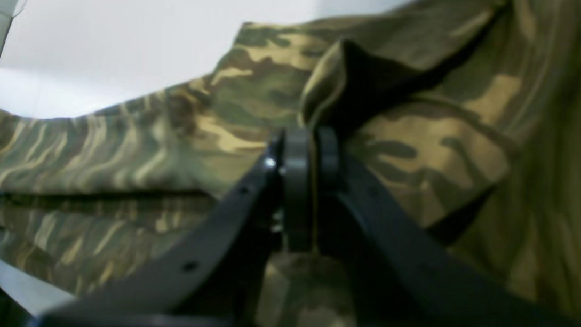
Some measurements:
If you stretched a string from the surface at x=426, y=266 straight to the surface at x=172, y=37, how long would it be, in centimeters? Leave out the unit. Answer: 30.9
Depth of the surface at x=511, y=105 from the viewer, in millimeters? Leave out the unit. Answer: 126
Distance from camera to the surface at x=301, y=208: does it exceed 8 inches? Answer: no
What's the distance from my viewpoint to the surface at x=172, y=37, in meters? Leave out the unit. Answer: 0.291
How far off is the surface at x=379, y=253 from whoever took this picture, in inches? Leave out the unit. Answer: 2.4
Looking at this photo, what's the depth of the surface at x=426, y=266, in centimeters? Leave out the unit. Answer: 5.7
